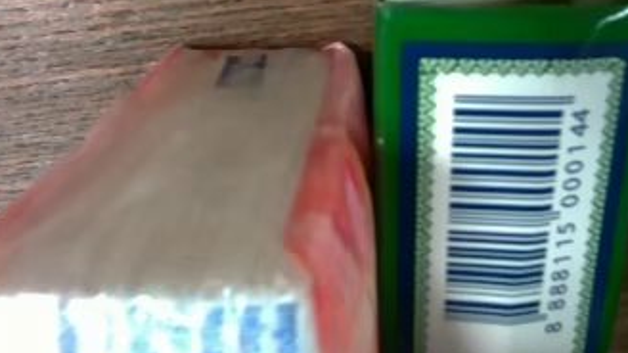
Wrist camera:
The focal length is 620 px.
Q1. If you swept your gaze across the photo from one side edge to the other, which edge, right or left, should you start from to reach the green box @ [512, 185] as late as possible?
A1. left

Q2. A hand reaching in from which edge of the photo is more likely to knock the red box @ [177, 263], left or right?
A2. left

